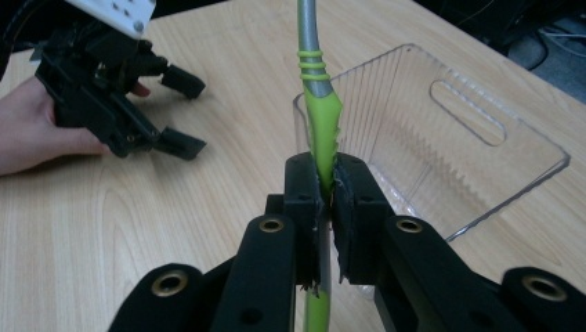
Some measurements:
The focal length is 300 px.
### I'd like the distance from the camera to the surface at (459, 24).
139.7cm

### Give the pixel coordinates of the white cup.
Not in frame

